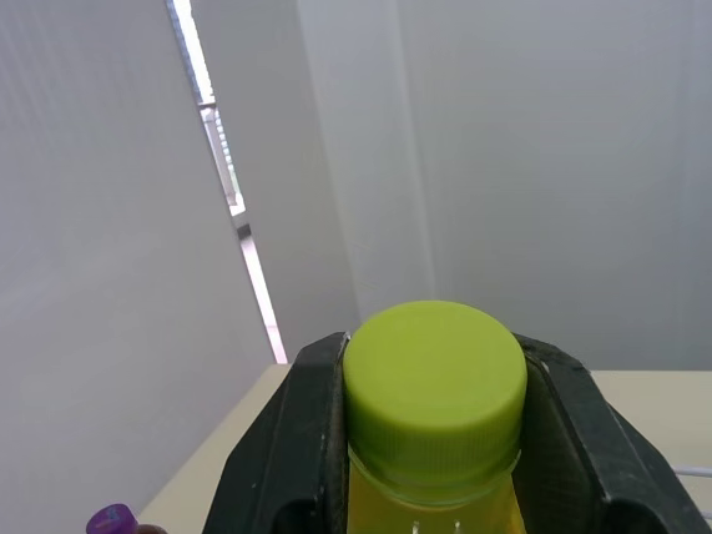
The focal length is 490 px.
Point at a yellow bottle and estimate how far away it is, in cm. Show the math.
Location: (434, 371)
Edges: (351, 451), (518, 450)
Size in the image = √((518 − 351)² + (451 − 450)²) = 167 px
Actual size ≈ 2.7 cm
Distance from the camera = focal length × actual size ÷ size in the image = 490 × 2.7 ÷ 167 = 7.9 cm
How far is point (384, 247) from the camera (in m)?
0.862
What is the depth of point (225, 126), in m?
0.813
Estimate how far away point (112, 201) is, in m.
0.619
